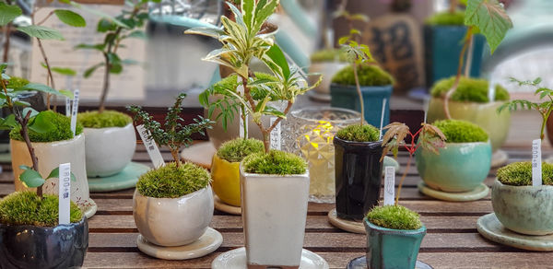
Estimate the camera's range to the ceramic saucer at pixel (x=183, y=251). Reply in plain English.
The ceramic saucer at pixel (x=183, y=251) sits about 39.8 inches away.
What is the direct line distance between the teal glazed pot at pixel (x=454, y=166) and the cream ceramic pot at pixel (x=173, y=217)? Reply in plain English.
Approximately 15.2 inches.
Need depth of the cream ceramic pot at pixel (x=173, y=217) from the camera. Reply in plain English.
Roughly 39.3 inches from the viewpoint.
